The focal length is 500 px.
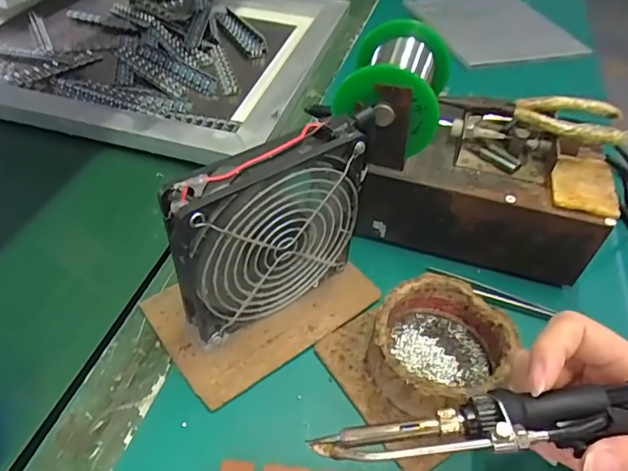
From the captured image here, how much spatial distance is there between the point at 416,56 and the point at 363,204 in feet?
0.376

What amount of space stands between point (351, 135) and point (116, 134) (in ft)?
0.891

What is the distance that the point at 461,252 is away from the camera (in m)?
0.380

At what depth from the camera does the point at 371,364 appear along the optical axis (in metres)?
0.317

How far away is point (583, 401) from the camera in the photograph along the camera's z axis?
0.213 meters

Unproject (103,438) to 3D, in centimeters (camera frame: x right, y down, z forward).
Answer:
(-12.1, 11.7, 28.0)

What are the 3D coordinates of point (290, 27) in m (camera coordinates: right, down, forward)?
(-0.031, -0.270, 0.648)

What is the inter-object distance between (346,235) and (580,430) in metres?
0.178

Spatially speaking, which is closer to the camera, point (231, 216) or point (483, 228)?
point (231, 216)

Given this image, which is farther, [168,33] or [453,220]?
[168,33]

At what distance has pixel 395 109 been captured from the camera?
0.320m

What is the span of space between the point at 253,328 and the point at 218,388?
47 millimetres

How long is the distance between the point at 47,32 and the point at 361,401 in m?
0.591

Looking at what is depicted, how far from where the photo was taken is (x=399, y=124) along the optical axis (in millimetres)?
327

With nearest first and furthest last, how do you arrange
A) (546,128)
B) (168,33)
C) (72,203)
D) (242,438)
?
(242,438), (546,128), (72,203), (168,33)

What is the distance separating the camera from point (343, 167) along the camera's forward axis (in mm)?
294

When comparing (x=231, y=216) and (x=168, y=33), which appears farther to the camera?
(x=168, y=33)

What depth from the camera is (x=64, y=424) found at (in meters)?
0.283

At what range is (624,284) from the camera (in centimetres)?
45.4

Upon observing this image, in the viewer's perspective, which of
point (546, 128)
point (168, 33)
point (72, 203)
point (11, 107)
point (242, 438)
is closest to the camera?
point (242, 438)

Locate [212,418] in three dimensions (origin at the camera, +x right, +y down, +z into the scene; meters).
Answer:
(-0.060, 0.107, 0.288)

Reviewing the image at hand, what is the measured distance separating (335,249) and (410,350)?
0.271ft

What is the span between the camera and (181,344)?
0.321 m
